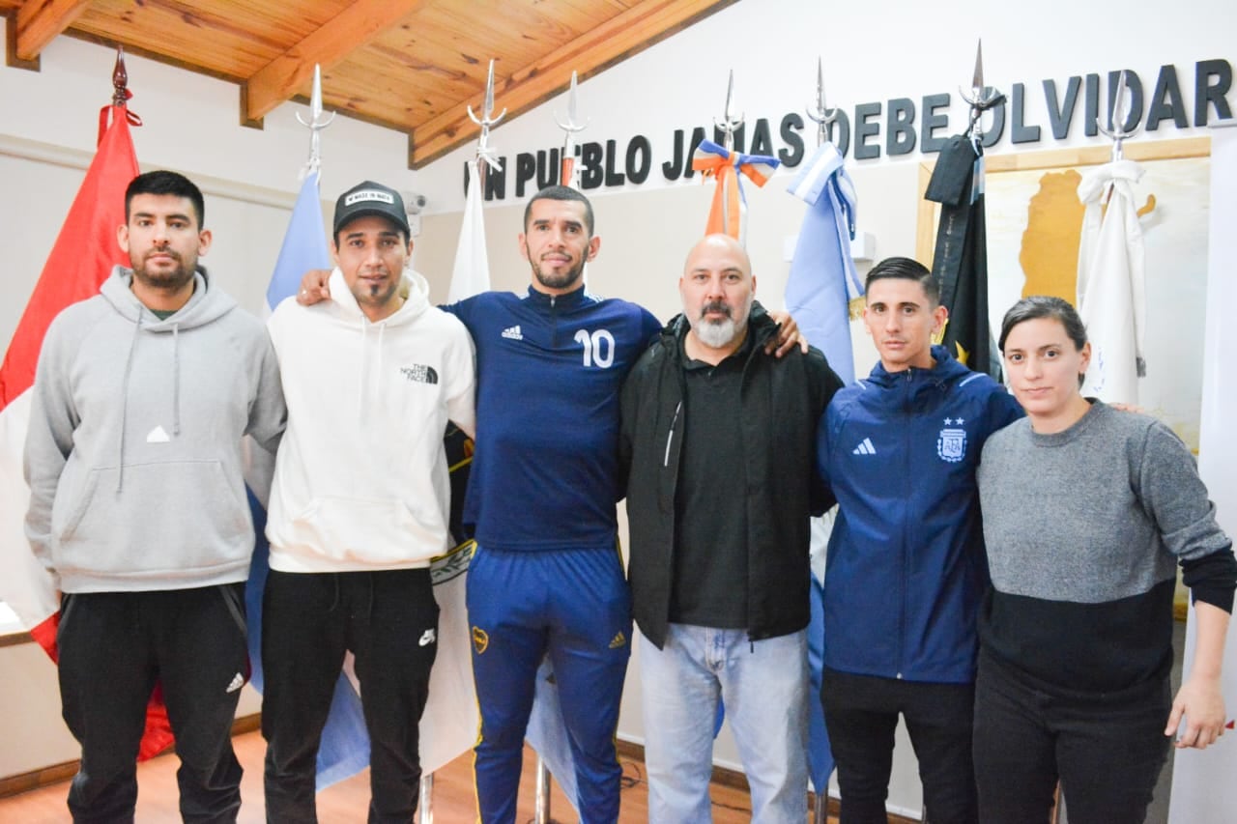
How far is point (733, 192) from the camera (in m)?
2.969
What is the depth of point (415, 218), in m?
4.820
